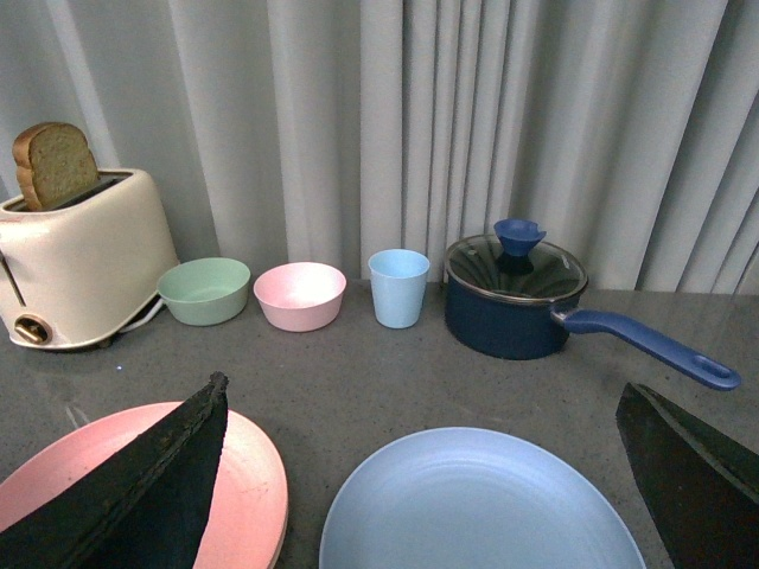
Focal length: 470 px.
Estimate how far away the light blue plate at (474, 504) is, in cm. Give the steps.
Actual span ≈ 20.8 cm
Opposite edges: (335, 497), (605, 497)
Span in the image = 605 − 335 = 270 px
Depth = focal length × actual span ÷ span in the image = 470 × 20.8 ÷ 270 = 36.2 cm
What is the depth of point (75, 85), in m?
0.58
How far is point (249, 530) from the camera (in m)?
0.35
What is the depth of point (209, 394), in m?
0.09
